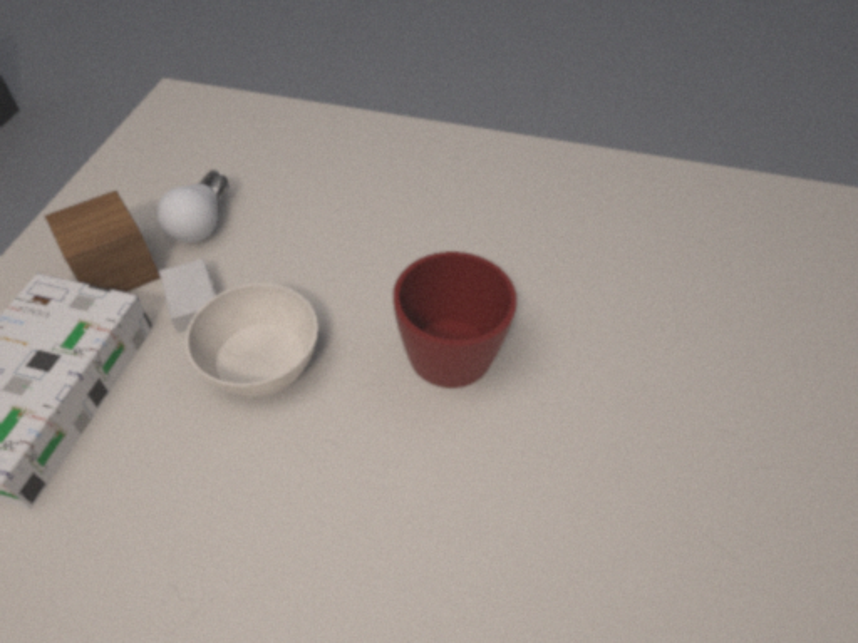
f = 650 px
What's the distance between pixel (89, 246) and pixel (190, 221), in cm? 6.1
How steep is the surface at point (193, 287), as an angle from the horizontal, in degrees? 0
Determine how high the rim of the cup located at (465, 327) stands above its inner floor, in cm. 4.8
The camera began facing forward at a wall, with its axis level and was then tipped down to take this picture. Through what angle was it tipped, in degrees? 51
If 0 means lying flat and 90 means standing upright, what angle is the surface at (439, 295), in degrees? 80
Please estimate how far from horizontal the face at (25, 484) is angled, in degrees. 90
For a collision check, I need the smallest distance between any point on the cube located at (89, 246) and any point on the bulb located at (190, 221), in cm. 1.4
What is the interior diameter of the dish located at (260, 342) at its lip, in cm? 6.7
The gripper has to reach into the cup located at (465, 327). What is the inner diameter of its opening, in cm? 5.9
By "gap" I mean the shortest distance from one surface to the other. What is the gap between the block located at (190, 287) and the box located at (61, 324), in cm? 1.2
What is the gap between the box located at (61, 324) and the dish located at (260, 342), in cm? 3.5
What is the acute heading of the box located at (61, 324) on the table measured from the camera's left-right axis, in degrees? 75
